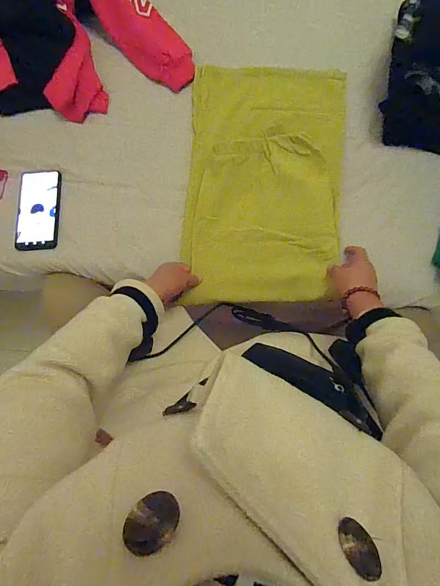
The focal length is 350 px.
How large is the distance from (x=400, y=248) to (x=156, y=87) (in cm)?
58.0

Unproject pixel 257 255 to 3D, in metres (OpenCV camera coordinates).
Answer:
(0.068, -0.069, 0.634)

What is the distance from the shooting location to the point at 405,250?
64.2 cm

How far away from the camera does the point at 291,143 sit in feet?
2.15

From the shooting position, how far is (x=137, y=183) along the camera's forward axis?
0.67 metres

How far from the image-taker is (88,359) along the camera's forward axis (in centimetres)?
36.4

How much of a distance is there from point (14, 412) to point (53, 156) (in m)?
0.56

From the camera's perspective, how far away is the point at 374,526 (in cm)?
18.8

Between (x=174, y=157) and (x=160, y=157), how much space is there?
0.03 m

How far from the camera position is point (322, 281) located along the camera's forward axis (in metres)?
0.62

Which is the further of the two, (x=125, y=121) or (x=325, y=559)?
(x=125, y=121)

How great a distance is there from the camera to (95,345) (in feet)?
1.23

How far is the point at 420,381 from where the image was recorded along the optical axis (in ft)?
1.18

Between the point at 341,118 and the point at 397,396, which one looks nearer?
the point at 397,396

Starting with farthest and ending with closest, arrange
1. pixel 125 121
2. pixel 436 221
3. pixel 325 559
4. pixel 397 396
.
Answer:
pixel 125 121 > pixel 436 221 > pixel 397 396 > pixel 325 559

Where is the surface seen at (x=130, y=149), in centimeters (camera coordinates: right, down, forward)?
(-17.8, -28.6, 68.8)

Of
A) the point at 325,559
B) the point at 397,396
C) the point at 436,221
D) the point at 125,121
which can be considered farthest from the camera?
the point at 125,121

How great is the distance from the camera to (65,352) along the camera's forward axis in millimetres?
353

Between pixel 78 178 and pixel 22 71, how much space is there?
255mm

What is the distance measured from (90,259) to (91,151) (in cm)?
21.8

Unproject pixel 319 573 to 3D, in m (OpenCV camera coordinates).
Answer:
(0.045, 0.126, 0.156)

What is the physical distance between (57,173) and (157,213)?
8.48 inches

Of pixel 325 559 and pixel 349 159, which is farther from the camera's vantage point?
pixel 349 159
